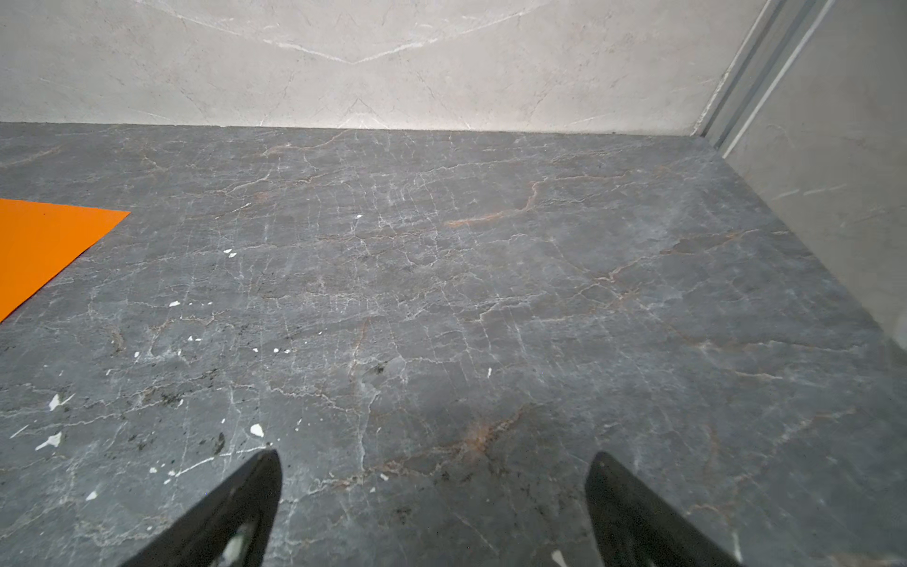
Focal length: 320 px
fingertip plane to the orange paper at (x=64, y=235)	210 millimetres
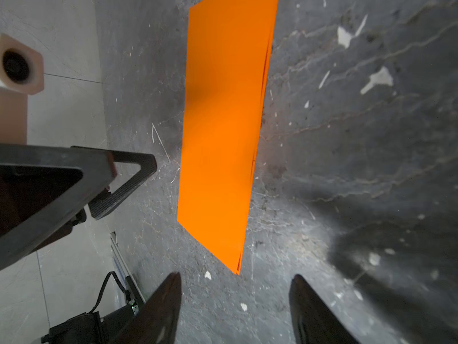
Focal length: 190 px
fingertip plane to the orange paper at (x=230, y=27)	103 millimetres
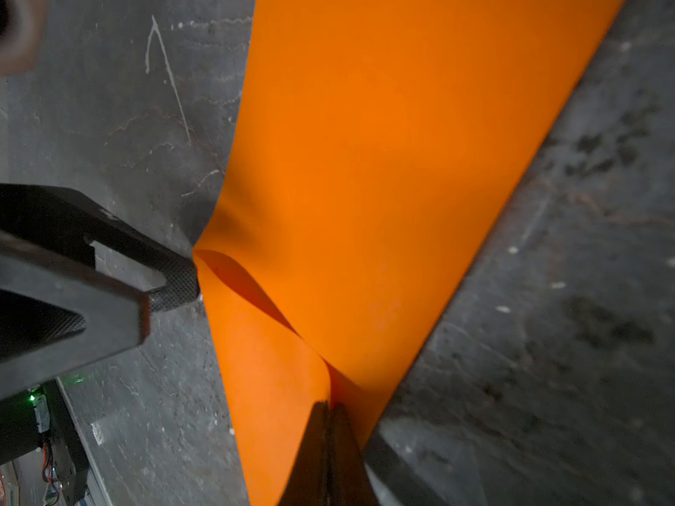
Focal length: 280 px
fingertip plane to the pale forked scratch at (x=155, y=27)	115 millimetres
